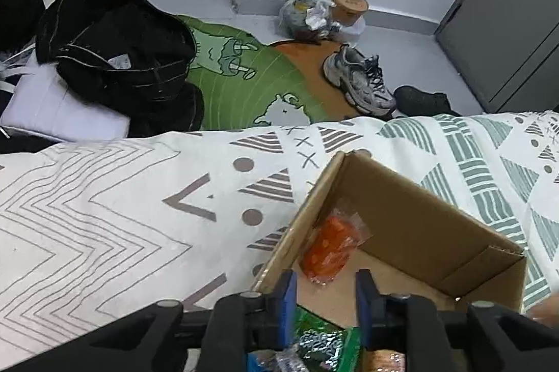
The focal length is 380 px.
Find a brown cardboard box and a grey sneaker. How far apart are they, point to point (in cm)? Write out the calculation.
Brown cardboard box: pixel (426, 247), depth ≈ 27.4 cm
Grey sneaker: pixel (352, 73), depth ≈ 104.6 cm
Gap across the image ≈ 37.2 cm
Depth gap = 104.6 − 27.4 = 77.2 cm
Distance = √(gap across the image² + depth gap²) = √(37.2² + 77.2²) = 85.7 cm
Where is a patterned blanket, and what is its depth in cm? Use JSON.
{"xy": [55, 242], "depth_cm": 21.8}
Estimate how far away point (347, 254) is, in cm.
26.6
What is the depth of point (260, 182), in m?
0.311
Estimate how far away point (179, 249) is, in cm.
25.9
